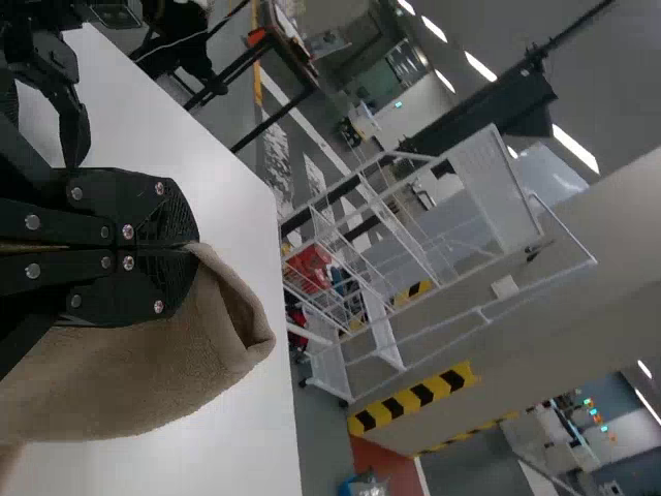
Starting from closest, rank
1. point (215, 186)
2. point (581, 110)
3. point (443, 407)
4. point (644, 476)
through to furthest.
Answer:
point (215, 186)
point (443, 407)
point (581, 110)
point (644, 476)

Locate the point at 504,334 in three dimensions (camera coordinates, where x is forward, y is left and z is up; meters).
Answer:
(2.120, -0.885, -0.465)

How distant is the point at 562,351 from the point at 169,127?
2.153 metres

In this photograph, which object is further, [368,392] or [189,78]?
[189,78]

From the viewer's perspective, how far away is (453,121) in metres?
2.162

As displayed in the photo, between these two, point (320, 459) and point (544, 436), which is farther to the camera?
point (544, 436)

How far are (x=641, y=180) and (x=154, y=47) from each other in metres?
2.731

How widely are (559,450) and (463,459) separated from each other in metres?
4.547

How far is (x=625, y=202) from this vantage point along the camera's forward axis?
211.2 cm

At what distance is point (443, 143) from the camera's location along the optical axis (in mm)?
2192

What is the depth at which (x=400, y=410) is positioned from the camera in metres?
2.280

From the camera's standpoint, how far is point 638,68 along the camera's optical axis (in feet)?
9.344

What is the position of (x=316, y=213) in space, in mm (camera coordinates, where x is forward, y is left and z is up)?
(1885, 86, 149)

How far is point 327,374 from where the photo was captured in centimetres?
235.0

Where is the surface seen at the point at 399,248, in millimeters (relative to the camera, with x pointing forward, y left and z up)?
(2896, -453, -21)

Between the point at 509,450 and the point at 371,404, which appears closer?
the point at 371,404

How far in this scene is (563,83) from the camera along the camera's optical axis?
4097 mm

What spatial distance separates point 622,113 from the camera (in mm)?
3383

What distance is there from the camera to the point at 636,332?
210.7 centimetres

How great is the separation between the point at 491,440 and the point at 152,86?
5.579 metres

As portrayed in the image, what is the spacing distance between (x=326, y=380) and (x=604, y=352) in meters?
1.541

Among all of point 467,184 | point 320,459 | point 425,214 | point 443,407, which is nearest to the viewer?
point 467,184

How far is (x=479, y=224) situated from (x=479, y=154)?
1057mm
